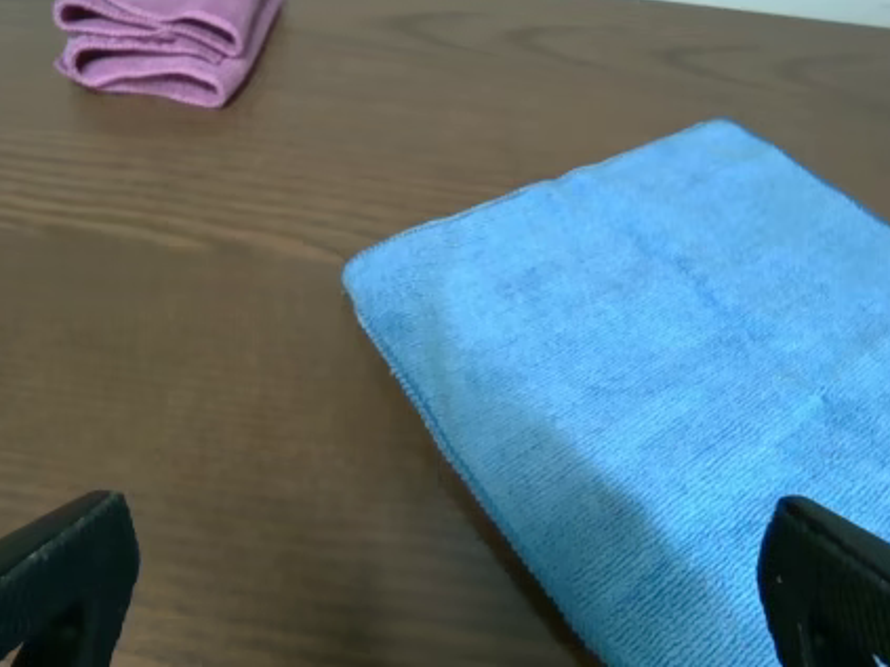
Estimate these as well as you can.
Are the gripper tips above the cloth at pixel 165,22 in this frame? no
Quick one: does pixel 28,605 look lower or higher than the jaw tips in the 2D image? lower
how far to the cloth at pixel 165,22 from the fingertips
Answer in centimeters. 36.6
